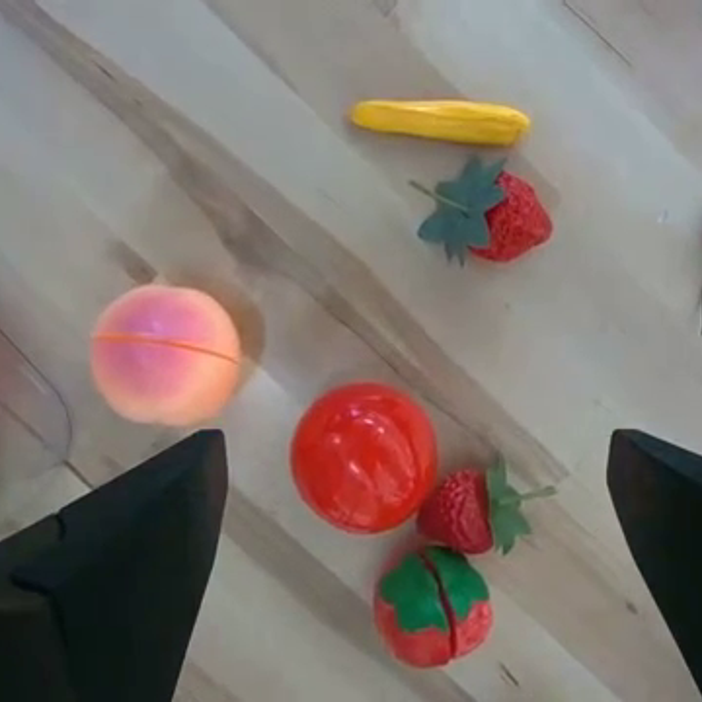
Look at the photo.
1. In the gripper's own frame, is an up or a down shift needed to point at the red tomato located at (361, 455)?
Down.
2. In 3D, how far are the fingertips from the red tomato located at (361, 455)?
4.6 inches.
